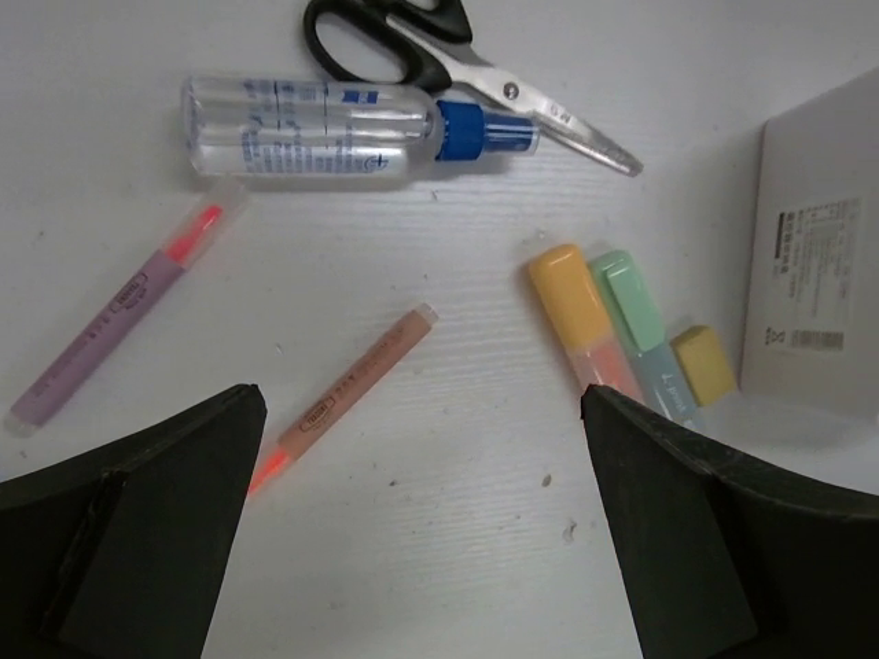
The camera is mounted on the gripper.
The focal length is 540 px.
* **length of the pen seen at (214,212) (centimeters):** 12.1
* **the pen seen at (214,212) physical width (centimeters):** 1.2
